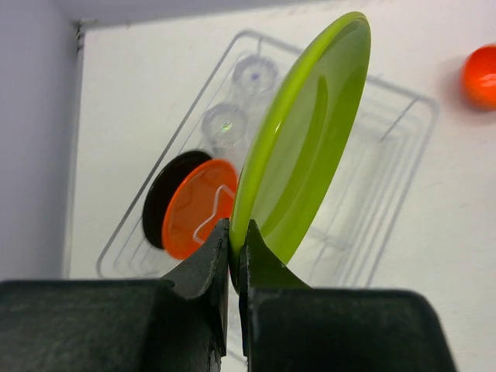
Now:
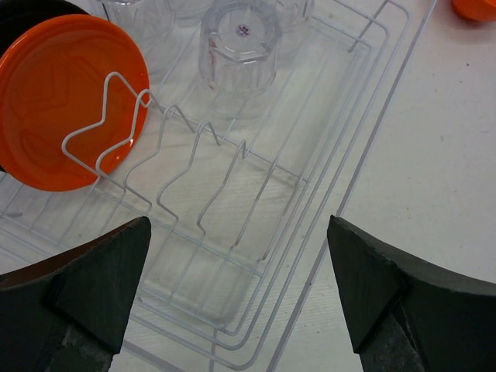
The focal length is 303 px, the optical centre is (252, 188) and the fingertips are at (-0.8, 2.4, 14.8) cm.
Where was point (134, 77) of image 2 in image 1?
[231, 184]
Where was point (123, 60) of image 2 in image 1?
[227, 177]
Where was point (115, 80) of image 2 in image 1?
[222, 188]
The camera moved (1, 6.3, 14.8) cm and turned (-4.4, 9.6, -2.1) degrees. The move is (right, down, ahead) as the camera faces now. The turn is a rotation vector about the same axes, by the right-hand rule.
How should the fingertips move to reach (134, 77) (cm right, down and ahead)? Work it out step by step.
Same point in image 1: (231, 184)
Lens distortion: small
Without the rotation = (231, 184) rotated by (4.4, -9.6, 2.1) degrees = (179, 158)
Parallax in y = 158 - 77 = 81 px
Pixels from centre = 158 - 188 = -30 px
Depth = (focal length × move down - pixels from centre × move ahead) / parallax = (303 × 6.3 - (-30) × 14.8) / 81 = (1908.9 - (-444)) / 81 = 2352.9 / 81 = 29.0 cm
Right of the camera ≈ -11.4 cm
Down from the camera ≈ -10.8 cm
Offset = (right, down, depth) - fingertips = (-11.4, -10.8, 29.0) - (-0.8, 2.4, 14.8) = (-10.6, -13.2, 14.2) cm
Between the fingers? no
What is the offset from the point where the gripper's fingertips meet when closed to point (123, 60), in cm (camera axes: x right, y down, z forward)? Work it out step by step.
Same point in image 1: (227, 177)
Lens distortion: small
Without the rotation = (227, 177) rotated by (4.4, -9.6, 2.1) degrees = (175, 151)
Parallax in y = 151 - 60 = 91 px
Pixels from centre = 151 - 188 = -37 px
Depth = (focal length × move down - pixels from centre × move ahead) / parallax = (303 × 6.3 - (-37) × 14.8) / 91 = (1908.9 - (-547.6)) / 91 = 2456.5 / 91 = 27.0 cm
Right of the camera ≈ -11.7 cm
Down from the camera ≈ -11.5 cm
Offset = (right, down, depth) - fingertips = (-11.7, -11.5, 27.0) - (-0.8, 2.4, 14.8) = (-10.9, -13.9, 12.2) cm
Between the fingers? no
